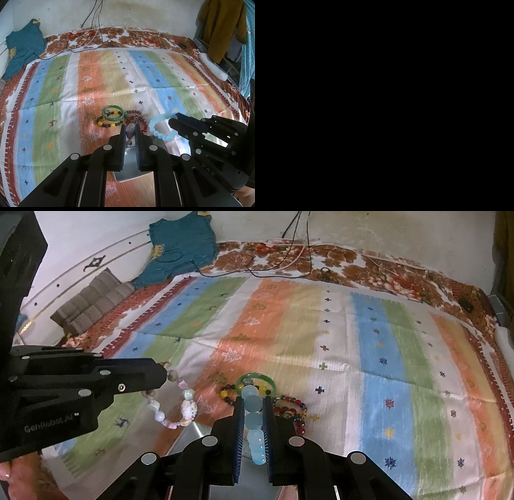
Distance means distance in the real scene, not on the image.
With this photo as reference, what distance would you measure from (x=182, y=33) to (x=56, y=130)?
1.473m

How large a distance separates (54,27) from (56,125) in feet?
3.113

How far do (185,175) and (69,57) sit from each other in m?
0.690

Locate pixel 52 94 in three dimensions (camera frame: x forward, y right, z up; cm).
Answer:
(35.4, -30.8, 3.5)

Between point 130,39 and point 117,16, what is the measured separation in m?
0.294

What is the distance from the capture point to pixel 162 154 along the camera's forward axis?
6.9 cm

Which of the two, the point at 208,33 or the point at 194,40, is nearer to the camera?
the point at 208,33

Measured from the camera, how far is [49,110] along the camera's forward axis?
0.309 meters

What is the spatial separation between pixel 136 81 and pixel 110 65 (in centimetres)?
16.8

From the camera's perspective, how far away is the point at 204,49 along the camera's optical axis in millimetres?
886

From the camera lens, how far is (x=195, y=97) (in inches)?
18.83

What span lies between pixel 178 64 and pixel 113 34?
23.21 inches

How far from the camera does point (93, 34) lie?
72.1 centimetres

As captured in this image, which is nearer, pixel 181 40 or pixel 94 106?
pixel 94 106

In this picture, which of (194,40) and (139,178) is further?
(194,40)

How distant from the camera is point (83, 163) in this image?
0.065m

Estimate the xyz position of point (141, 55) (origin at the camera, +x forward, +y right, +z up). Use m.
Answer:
(0.646, 0.095, 0.317)

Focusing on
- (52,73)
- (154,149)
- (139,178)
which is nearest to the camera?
(154,149)

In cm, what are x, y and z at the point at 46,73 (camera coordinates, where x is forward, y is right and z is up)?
(42.4, -43.1, 15.8)

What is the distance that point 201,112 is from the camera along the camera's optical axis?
0.421 metres

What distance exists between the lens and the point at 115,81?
0.450m

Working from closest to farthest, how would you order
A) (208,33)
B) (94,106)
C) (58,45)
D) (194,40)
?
(94,106), (58,45), (208,33), (194,40)

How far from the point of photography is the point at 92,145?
0.895 ft
